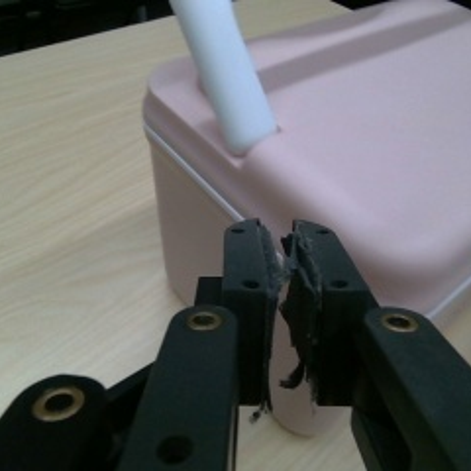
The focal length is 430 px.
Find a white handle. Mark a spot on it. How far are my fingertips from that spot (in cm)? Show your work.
Where the fingertips would meet: at (275, 264), depth ~ 11.4 cm
White handle: at (232, 85), depth ~ 14.6 cm
Ahead = object depth - fingertip depth = 14.6 - 11.4 = 3.2 cm
Right of the fingertips ~ -1.2 cm
Down from the fingertips ~ -5.9 cm
Distance = sqrt(ahead**2 + right**2 + down**2) = sqrt(3.2**2 + (-1.2)**2 + (-5.9)**2) = 6.8 cm
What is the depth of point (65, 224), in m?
0.321
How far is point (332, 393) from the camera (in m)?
0.082
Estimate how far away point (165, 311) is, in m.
0.277
